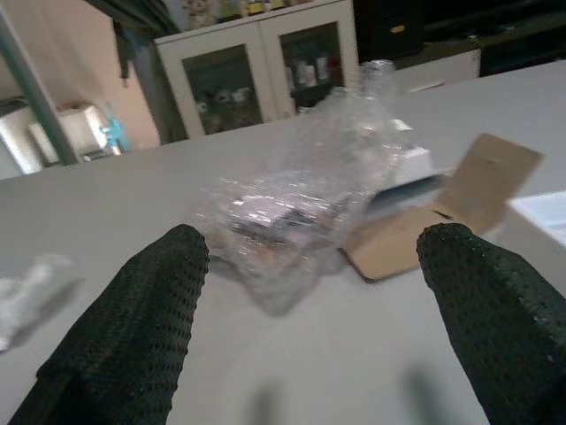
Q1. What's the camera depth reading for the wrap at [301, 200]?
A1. 25.6 cm

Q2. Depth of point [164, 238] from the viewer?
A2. 9.1 cm

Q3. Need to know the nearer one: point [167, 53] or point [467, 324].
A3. point [467, 324]

